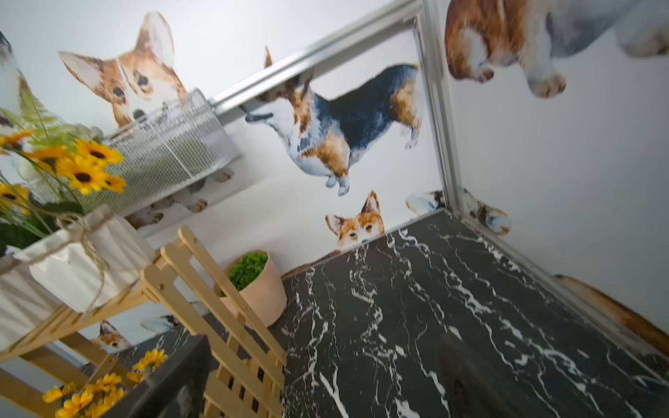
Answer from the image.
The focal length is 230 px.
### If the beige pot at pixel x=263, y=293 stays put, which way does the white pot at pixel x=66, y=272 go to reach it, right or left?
Right.

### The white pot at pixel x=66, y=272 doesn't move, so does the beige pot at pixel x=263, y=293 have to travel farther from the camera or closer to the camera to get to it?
Closer.

